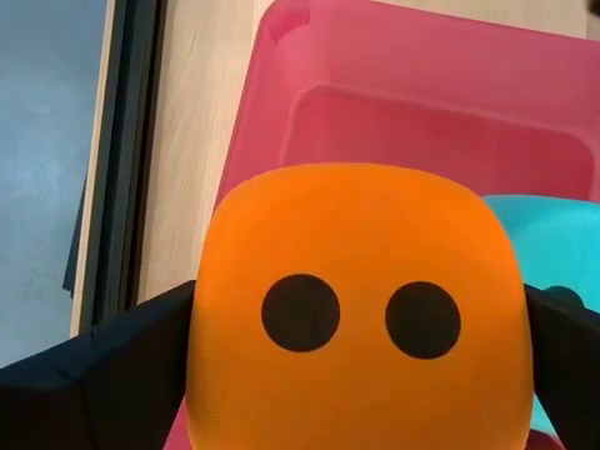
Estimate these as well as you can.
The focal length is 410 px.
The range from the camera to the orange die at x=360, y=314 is three inches.
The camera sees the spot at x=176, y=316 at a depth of three inches.
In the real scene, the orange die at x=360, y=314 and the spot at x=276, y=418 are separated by one inch, point to point.
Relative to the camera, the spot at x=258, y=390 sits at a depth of three inches.
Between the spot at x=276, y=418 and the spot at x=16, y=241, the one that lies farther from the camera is the spot at x=16, y=241.
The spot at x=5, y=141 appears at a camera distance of forty-nine inches.
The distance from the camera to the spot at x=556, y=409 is three inches.
